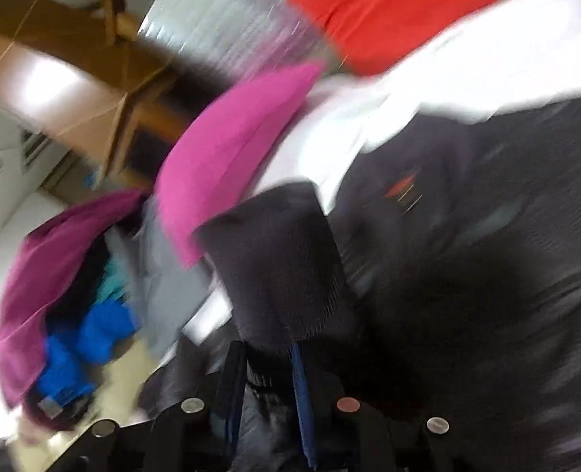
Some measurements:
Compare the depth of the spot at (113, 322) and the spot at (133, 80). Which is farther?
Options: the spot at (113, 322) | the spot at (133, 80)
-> the spot at (133, 80)
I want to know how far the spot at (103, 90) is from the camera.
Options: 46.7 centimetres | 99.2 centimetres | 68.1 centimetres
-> 68.1 centimetres
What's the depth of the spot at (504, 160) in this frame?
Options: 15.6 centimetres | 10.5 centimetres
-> 15.6 centimetres
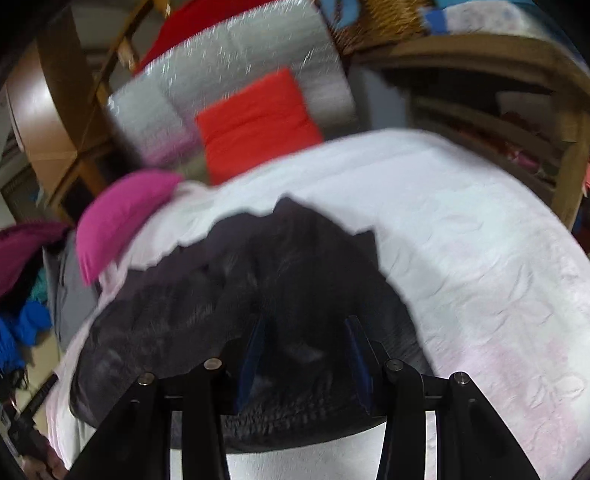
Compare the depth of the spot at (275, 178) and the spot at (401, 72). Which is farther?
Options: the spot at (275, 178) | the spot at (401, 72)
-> the spot at (401, 72)
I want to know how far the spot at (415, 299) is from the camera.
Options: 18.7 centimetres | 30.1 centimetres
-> 18.7 centimetres
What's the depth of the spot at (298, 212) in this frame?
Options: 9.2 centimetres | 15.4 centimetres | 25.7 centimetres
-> 25.7 centimetres
